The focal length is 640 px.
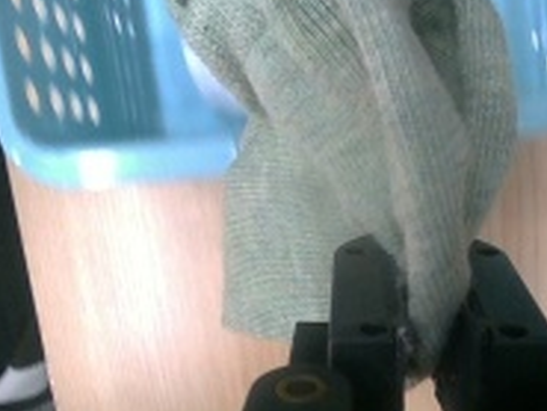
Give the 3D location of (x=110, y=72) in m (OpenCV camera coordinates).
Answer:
(-0.062, -0.051, 0.265)

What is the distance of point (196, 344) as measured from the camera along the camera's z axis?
0.274 metres

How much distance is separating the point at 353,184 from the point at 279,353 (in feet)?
0.633

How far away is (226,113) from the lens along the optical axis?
261 millimetres

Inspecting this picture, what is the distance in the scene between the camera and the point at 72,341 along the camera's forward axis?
277mm

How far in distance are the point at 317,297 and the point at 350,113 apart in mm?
28

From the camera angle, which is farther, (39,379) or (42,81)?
(39,379)

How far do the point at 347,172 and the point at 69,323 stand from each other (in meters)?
0.216

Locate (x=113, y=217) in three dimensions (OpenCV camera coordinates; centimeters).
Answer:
(-6.4, 0.5, 27.3)

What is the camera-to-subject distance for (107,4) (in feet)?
0.877

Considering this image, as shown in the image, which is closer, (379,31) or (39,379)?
(379,31)

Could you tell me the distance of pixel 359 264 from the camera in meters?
0.089

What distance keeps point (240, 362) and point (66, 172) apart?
0.121 metres

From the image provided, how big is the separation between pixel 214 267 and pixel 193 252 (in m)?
0.010

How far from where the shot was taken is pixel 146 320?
0.275m

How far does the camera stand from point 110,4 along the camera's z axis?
26.7cm

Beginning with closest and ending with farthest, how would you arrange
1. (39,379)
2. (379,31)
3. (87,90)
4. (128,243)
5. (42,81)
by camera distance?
(379,31) < (42,81) < (87,90) < (128,243) < (39,379)

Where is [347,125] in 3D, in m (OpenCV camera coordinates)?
(0.010, -0.011, 0.088)

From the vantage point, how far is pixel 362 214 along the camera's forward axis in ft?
0.301

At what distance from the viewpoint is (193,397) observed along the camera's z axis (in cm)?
27.5

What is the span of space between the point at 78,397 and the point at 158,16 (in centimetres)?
16.1

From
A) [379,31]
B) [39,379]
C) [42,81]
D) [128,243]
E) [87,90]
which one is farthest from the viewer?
[39,379]

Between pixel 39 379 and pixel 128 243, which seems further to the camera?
pixel 39 379
